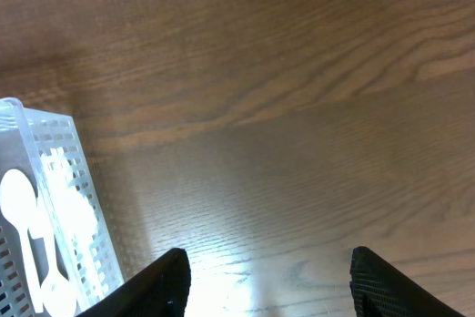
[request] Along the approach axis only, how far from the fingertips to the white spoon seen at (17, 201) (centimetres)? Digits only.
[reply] 20.5
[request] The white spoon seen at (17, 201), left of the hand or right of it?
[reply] left
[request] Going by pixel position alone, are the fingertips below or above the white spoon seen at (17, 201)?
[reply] below
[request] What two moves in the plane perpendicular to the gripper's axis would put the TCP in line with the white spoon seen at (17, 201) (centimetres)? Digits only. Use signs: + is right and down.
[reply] [-27.7, 10.4]
